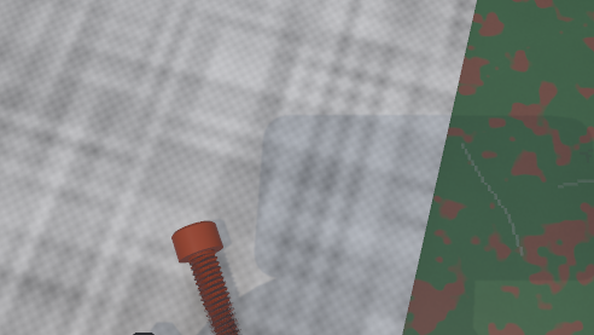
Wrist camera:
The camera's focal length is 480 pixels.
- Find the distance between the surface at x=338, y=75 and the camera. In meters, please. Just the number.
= 0.114
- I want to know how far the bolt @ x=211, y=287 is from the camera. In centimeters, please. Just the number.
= 9.7
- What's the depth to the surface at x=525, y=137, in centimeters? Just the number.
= 10.8
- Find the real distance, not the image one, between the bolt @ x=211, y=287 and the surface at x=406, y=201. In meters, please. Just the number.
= 0.045
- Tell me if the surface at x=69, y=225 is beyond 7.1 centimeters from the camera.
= yes
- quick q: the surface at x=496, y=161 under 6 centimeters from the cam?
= no
